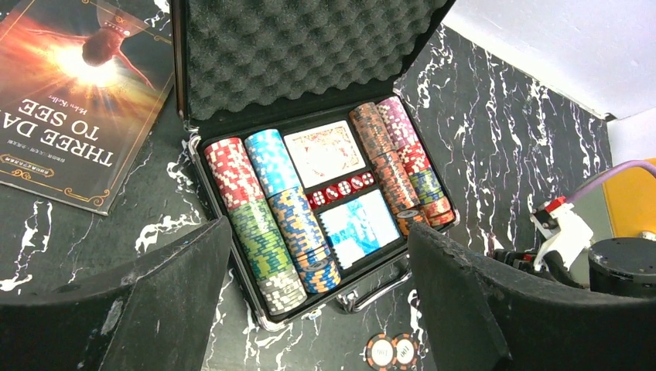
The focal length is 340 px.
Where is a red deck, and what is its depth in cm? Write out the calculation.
Position in the image: (325, 153)
Edge pixels: (315, 127), (334, 177)
Span in the image = sqrt((334 - 315)^2 + (177 - 127)^2) = 53 px
Real span ≈ 6.4 cm
Depth = focal length * real span / span in the image = 340 * 6.4 / 53 = 41.1 cm
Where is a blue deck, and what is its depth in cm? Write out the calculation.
Position in the image: (358, 226)
Edge pixels: (348, 202), (371, 253)
Span in the image = sqrt((371 - 348)^2 + (253 - 202)^2) = 56 px
Real span ≈ 6.4 cm
Depth = focal length * real span / span in the image = 340 * 6.4 / 56 = 38.9 cm
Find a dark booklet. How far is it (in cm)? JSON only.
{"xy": [73, 100], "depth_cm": 31.4}
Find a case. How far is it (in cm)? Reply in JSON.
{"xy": [309, 54], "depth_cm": 33.2}
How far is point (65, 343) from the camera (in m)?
0.055
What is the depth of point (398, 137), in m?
0.436
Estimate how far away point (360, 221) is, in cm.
39.1
